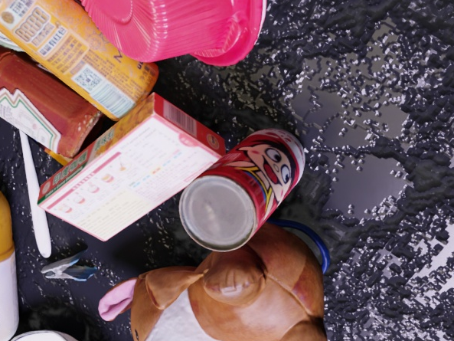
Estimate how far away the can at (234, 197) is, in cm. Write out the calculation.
Endpoints: (294, 135), (191, 239)
Actual size ≈ 10.5 cm
Apparent size = √((294 - 191)² + (239 - 135)²) = 146 px
Focal length ≈ 700 px
Distance = focal length · actual size / apparent size = 700 · 10.5 / 146 = 50.3 cm
